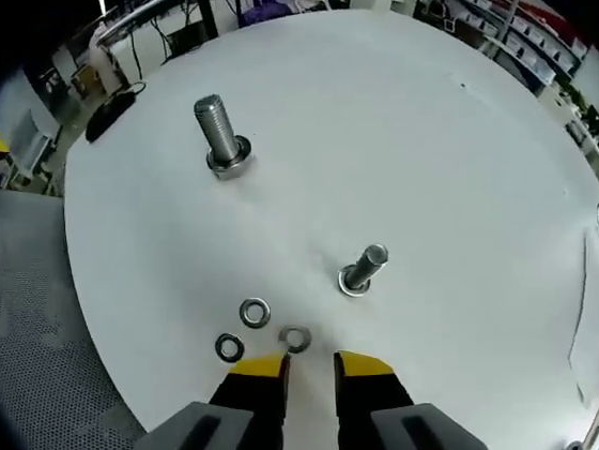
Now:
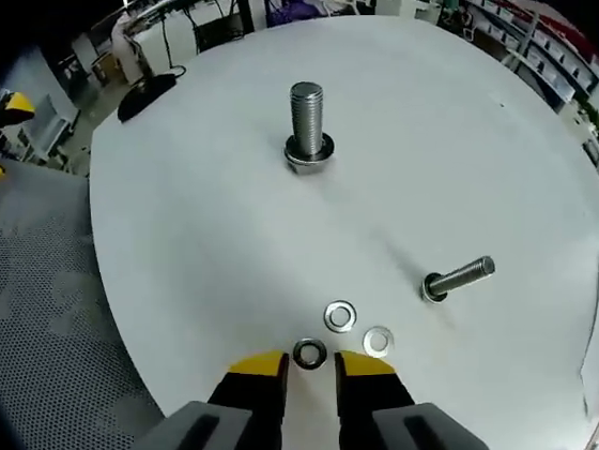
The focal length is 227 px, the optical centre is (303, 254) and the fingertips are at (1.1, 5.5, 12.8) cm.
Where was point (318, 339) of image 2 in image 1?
[235, 334]
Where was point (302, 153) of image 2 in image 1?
[221, 160]
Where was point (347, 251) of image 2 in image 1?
[261, 249]
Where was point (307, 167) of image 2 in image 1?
[227, 173]
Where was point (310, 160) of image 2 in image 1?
[230, 165]
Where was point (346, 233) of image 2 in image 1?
[262, 232]
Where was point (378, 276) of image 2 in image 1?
[292, 272]
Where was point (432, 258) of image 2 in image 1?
[353, 250]
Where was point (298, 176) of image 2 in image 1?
[221, 181]
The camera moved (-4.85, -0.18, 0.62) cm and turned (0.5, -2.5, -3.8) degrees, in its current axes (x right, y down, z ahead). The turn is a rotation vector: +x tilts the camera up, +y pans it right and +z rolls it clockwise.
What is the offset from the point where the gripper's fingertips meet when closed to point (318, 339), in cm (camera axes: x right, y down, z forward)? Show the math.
In image 1: (235, 334)
Lens distortion: too large to triangulate
Depth by eye ≈ 12.6 cm
Right of the camera ≈ 0.9 cm
Down from the camera ≈ 5.0 cm
From the fingertips = (right, down, depth) - fingertips = (0.9, 5.0, 12.6) - (1.1, 5.5, 12.8) = (-0.2, -0.5, -0.2) cm
Is that point where the fingertips would close? yes
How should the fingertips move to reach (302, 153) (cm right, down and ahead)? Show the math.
In image 1: (221, 160)
Lens distortion: too large to triangulate
Depth by eye ≈ 14.7 cm
Right of the camera ≈ -0.1 cm
Down from the camera ≈ -7.0 cm
From the fingertips = (right, down, depth) - fingertips = (-0.1, -7.0, 14.7) - (1.1, 5.5, 12.8) = (-1.2, -12.5, 1.9) cm
Is that point where the fingertips would close? no
